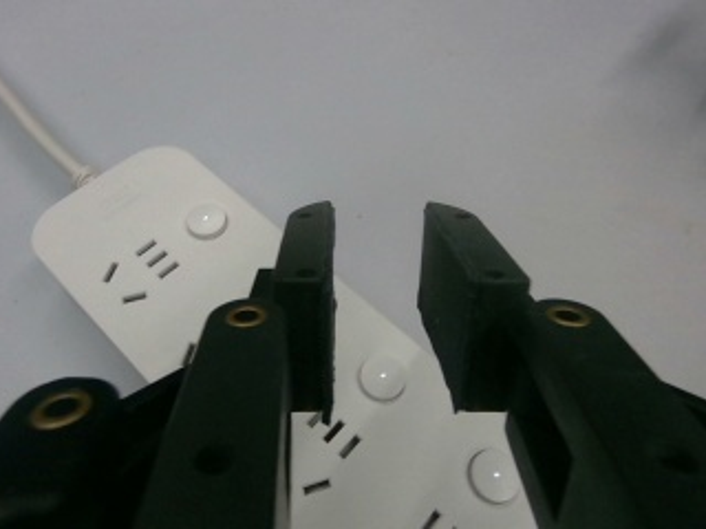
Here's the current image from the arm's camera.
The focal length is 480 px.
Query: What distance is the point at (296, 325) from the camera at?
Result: 0.085 meters.
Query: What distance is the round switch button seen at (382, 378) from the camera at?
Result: 0.149 meters.
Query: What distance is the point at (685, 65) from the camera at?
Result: 0.297 meters.
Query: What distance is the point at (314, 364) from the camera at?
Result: 0.087 meters.
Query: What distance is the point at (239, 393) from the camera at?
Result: 0.062 meters.
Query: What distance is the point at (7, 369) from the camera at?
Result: 0.174 meters.
